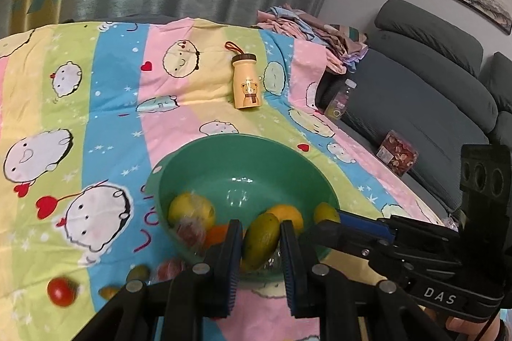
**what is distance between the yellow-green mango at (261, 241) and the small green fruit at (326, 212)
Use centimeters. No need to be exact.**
7 centimetres

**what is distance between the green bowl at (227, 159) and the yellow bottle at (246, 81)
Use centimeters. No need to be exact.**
28 centimetres

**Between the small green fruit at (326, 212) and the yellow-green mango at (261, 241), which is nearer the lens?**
The yellow-green mango

